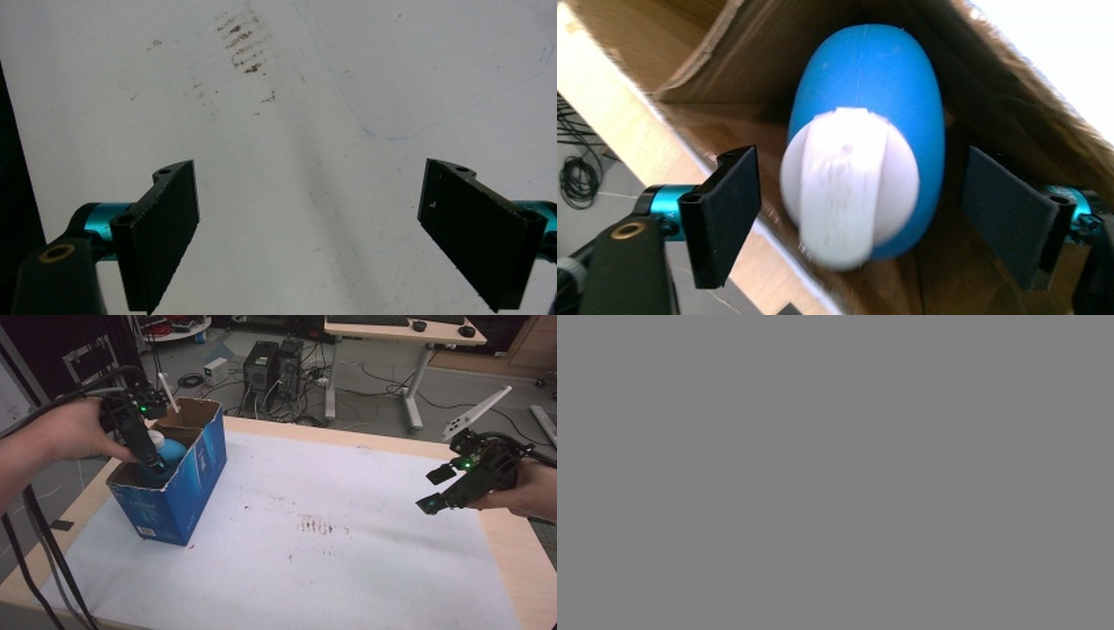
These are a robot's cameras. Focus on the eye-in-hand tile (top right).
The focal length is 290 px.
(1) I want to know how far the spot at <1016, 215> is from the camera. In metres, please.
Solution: approx. 0.076 metres
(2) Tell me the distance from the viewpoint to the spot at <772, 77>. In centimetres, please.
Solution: approx. 16.0 centimetres
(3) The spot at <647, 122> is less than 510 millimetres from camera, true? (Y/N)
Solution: Y
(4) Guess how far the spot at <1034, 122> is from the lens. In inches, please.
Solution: approx. 4.0 inches
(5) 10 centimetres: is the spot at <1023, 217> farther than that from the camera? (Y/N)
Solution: N
